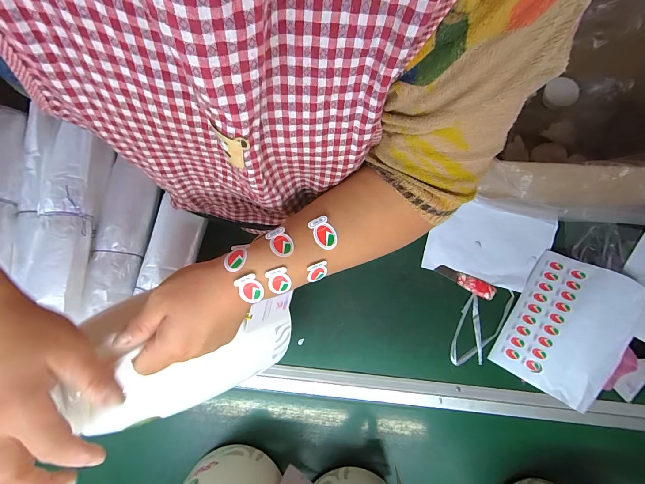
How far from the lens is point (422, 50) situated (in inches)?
6.69

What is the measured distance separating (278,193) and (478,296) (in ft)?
1.413

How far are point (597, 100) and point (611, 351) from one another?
0.767 m

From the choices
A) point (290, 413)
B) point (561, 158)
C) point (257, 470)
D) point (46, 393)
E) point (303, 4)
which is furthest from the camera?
point (561, 158)

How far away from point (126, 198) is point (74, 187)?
70 mm

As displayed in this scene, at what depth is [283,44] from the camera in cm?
17.0

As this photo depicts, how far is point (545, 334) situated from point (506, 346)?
0.209 ft

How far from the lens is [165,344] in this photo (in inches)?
8.97

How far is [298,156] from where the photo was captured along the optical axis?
244 millimetres

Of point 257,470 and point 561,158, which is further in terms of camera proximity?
point 561,158

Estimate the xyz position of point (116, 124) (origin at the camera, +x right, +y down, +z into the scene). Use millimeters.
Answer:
(-155, -89, 223)

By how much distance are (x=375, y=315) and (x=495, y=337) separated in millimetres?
213

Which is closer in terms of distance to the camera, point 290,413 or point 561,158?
point 290,413

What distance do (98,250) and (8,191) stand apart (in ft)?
0.580

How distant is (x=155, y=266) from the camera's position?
1.550ft

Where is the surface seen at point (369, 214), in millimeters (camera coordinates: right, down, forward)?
(42, -24, 264)

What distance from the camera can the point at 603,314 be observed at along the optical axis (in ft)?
1.562

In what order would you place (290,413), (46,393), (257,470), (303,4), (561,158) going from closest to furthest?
1. (303,4)
2. (46,393)
3. (257,470)
4. (290,413)
5. (561,158)

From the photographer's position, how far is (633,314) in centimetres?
48.6

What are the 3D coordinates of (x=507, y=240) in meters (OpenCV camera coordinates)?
(0.347, -0.004, 0.555)

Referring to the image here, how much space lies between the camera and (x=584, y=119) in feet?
2.794

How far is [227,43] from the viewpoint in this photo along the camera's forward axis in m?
0.139

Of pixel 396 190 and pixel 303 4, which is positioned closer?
pixel 303 4
